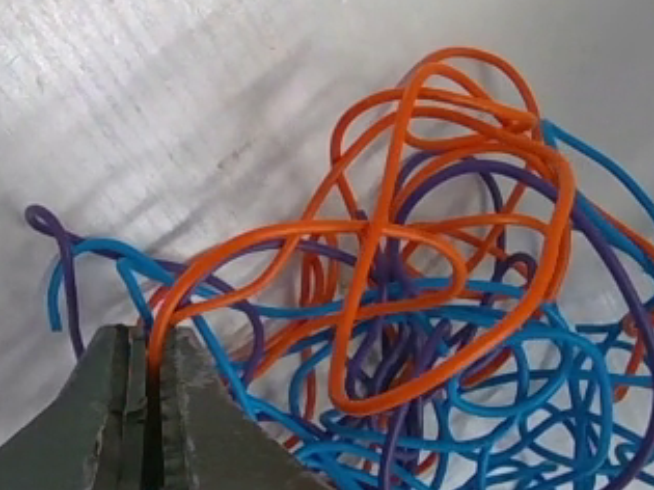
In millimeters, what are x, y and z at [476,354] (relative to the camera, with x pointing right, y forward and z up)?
(24, 154, -18)

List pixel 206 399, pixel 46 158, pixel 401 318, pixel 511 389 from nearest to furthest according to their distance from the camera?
pixel 206 399, pixel 46 158, pixel 401 318, pixel 511 389

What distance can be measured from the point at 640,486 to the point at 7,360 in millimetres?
162

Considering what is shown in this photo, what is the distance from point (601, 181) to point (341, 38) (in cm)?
7.2

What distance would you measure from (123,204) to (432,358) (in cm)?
6.5

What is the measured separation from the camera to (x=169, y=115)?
0.533 ft

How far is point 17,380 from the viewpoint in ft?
0.526

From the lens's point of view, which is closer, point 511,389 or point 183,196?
point 183,196

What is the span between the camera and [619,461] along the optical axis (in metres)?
0.214

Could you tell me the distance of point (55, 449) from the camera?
88 mm

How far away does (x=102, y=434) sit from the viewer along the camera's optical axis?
0.093m

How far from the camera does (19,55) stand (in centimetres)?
14.8

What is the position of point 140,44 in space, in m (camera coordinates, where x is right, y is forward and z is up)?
(-0.033, 0.157, 0.036)

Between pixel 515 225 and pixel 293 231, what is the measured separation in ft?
0.156

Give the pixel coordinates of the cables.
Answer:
[457,291]

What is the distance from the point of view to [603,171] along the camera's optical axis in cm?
21.1

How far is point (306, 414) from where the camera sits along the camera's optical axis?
18.2cm

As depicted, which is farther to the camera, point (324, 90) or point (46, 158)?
point (324, 90)
